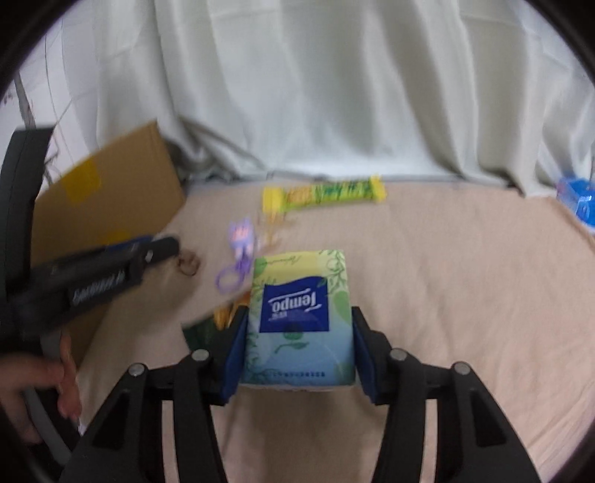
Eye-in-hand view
Q1. What is the depth value of point (239, 409)?
A1. Point (239, 409) has a depth from the camera of 12.0 centimetres.

Q2. Note to self: check how much farther point (466, 152) is from the camera than point (238, 263).
A2. From the viewpoint, point (466, 152) is farther than point (238, 263) by approximately 4.8 centimetres.

Q3. Point to a cardboard box.
A3. (108, 201)

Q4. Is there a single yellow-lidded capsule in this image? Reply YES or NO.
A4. NO

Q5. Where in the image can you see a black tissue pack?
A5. I'd need a view that shows the black tissue pack, and this one doesn't.

Q6. Of the Tempo tissue pack and point (247, 74), is the latter farther from the camera? Reply YES or NO.
A6. YES

